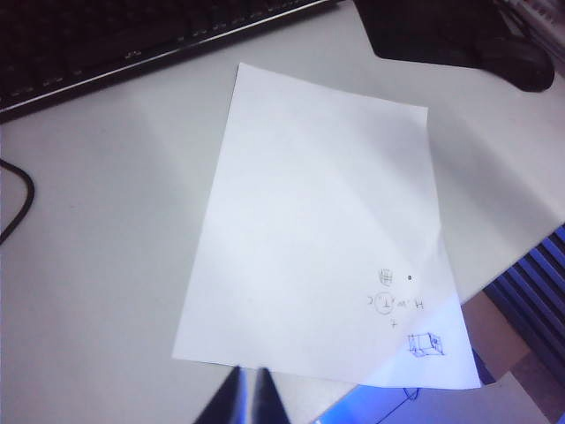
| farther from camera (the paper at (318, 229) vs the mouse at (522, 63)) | The mouse |
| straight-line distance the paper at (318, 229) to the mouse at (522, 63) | 38 cm |
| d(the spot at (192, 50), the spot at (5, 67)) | 17 cm |
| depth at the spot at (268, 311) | 29 cm |
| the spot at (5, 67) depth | 30 cm |
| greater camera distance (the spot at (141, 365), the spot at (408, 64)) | The spot at (408, 64) |
